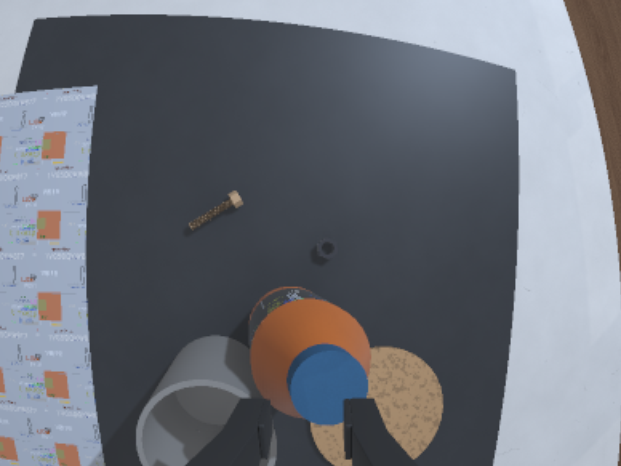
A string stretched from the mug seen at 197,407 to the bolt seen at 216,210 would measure 13.5 centimeters.
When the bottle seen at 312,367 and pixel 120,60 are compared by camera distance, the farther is pixel 120,60.
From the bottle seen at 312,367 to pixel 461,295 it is 19.5 centimeters.
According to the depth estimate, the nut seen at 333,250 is 29.4 centimeters from the camera.
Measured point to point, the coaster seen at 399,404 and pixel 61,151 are 30.6 centimeters apart.
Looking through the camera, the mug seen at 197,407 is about 27.6 centimeters away.
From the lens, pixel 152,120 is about 28.5 centimeters away.
